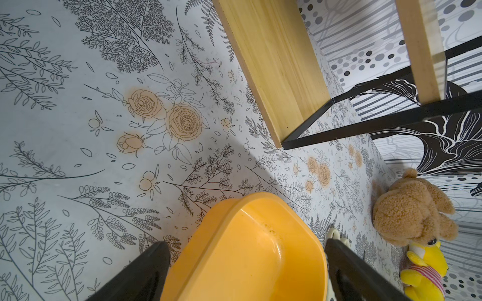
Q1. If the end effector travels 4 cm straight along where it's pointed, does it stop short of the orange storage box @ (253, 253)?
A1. Yes

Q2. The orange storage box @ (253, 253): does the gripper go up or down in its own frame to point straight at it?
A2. Down

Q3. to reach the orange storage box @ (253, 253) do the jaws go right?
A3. Yes

